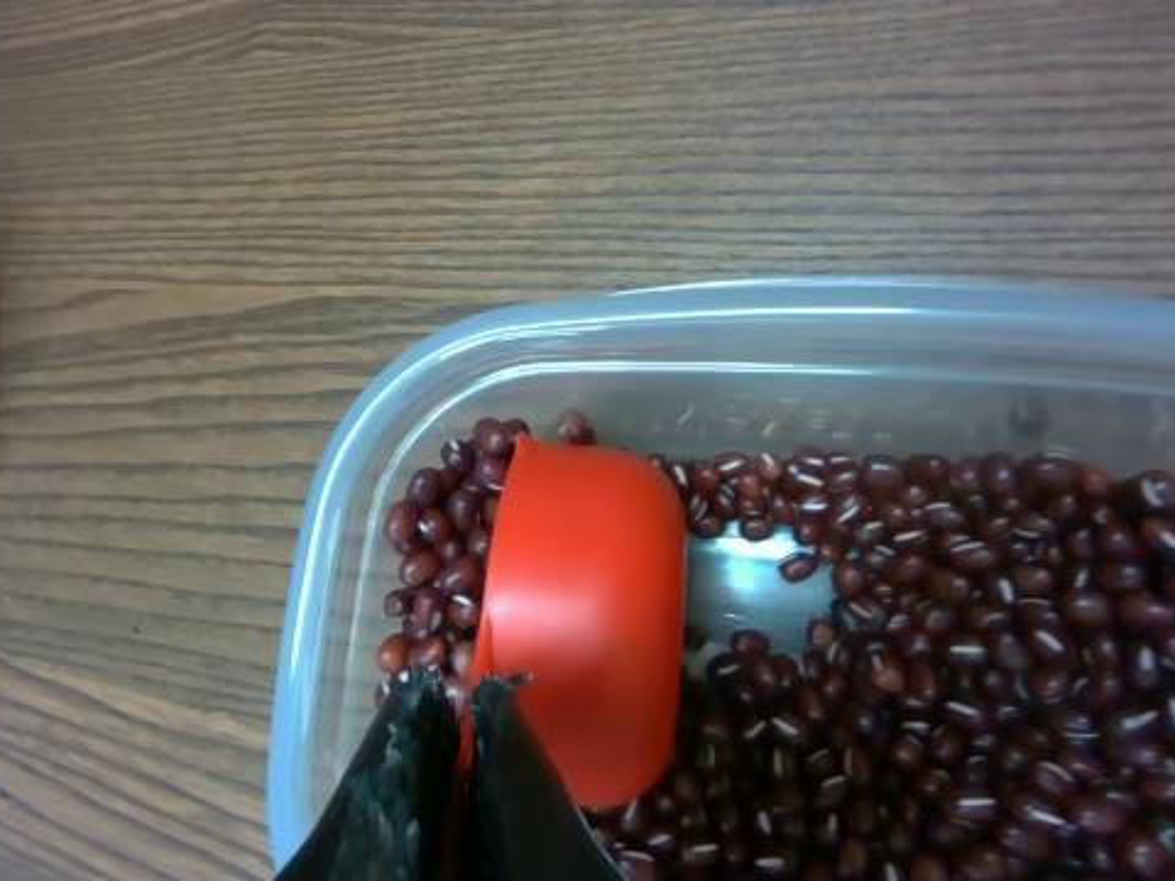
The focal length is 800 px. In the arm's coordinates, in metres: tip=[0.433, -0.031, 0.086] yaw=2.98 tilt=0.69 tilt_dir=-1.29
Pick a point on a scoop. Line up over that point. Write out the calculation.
Scoop: pixel (596, 637)
Where the gripper would land: (609, 660)
Gap right in the picture ≈ 0.010 m
Gap up in the picture ≈ 0.010 m
Picture right, in the arm's axes = (cos(yaw), sin(yaw)) = (cos(2.98), sin(2.98)) = (-0.987, 0.161)
Picture up, in the arm's axes = (-sin(yaw), cos(yaw)) = (-0.161, -0.987)
Move = gap right · picture right + gap up · picture up = 0.010 · (-0.987, 0.161) + 0.010 · (-0.161, -0.987) = (-0.011, -0.008) m
Goal = tip + move = (0.433, -0.031) + (-0.011, -0.008) = (0.422, -0.039) m
Length of the move = √((-0.011)² + (-0.008)²) = 0.014 m
Lined up before the move (within 0.02 m)? 0.014 < 0.02, so yes
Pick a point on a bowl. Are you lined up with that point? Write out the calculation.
Bowl: pixel (867, 365)
Where the gripper would land: (609, 660)
Gap right in the picture ≈ 0.050 m
Gap up in the picture ≈ 0.048 m
Picture right, in the arm's axes = (cos(yaw), sin(yaw)) = (cos(2.98), sin(2.98)) = (-0.987, 0.161)
Picture up, in the arm's axes = (-sin(yaw), cos(yaw)) = (-0.161, -0.987)
Move = gap right · picture right + gap up · picture up = 0.050 · (-0.987, 0.161) + 0.048 · (-0.161, -0.987) = (-0.057, -0.039) m
Goal = tip + move = (0.433, -0.031) + (-0.057, -0.039) = (0.376, -0.070) m
Length of the move = √((-0.057)² + (-0.039)²) = 0.069 m
Lined up (within 0.02 m)? 0.069 ≥ 0.02, so no
